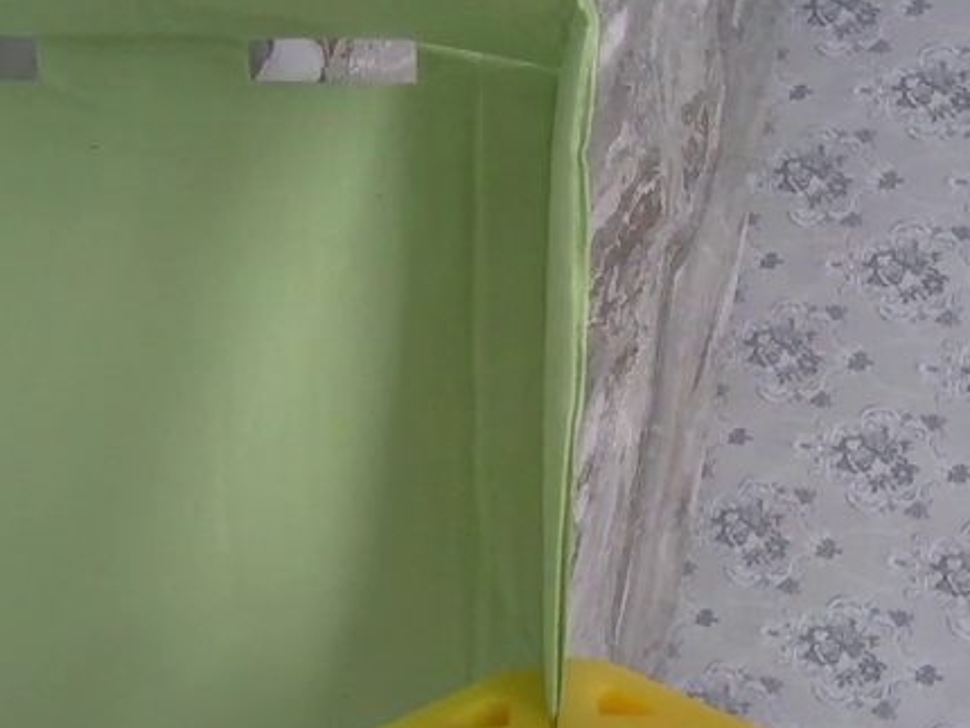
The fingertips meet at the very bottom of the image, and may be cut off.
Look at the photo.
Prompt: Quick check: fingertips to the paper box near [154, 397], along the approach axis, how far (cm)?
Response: That'd be 5.4 cm.

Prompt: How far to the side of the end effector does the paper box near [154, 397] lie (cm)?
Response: Maybe 6.2 cm left.

